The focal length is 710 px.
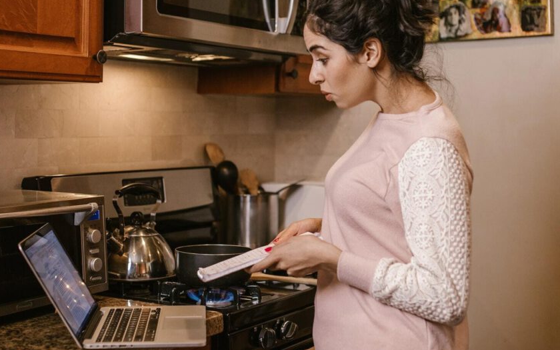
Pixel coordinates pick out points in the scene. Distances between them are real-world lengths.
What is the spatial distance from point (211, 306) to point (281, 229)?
96 cm

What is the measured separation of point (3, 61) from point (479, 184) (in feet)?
5.46

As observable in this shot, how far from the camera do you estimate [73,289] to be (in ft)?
4.91

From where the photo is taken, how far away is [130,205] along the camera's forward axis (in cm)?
218

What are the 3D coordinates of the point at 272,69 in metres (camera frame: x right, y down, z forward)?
(-0.03, -0.36, 2.43)

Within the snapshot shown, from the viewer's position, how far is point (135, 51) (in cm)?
195

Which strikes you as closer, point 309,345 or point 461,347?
point 461,347

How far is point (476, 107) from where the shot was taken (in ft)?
8.29

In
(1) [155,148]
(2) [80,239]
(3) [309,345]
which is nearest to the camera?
(2) [80,239]

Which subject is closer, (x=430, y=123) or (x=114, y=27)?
(x=430, y=123)

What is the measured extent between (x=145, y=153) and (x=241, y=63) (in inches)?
17.3

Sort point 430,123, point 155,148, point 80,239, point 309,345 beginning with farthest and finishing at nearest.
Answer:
point 155,148 → point 309,345 → point 80,239 → point 430,123

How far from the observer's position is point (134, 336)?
143 cm

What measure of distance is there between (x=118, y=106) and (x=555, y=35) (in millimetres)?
1457

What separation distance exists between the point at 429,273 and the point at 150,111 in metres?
1.42

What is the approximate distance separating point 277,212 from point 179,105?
0.55 m

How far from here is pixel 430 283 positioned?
1.22m

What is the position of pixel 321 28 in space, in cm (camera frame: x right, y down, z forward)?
(8, -29, 140)

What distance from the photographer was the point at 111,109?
2.26 metres

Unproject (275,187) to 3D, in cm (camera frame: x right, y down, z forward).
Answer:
(-2, 5, 275)

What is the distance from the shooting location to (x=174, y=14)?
1836 mm

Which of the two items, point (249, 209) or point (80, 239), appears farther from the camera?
point (249, 209)

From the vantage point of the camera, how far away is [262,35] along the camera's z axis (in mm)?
2120
